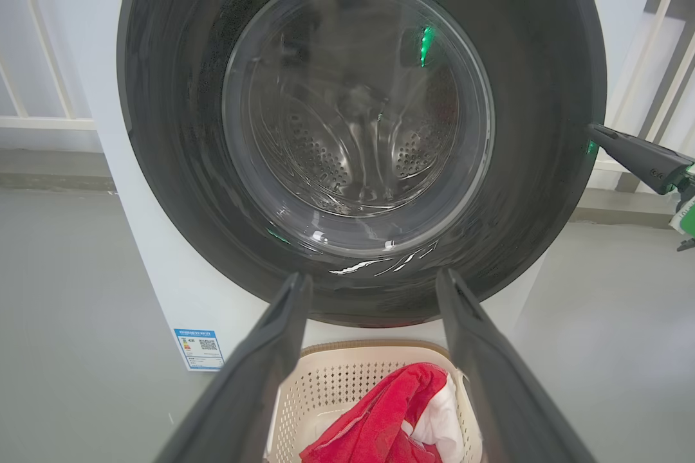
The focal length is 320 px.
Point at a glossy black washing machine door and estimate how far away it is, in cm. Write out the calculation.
Position in the image: (539, 160)
Endpoints: (139, 163), (593, 163)
Span in pixels = 593 - 139 = 454 px
True span ≈ 47.7 cm
Depth = focal length · true span / span in pixels = 320 · 47.7 / 454 = 33.6 cm
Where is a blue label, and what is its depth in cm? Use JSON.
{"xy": [199, 350], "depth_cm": 54.4}
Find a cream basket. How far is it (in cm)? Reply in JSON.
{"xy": [333, 386], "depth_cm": 53.8}
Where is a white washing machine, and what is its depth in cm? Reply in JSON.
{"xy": [166, 258], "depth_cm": 44.1}
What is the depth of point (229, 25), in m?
0.296
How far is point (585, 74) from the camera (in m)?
0.276
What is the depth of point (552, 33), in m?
0.279
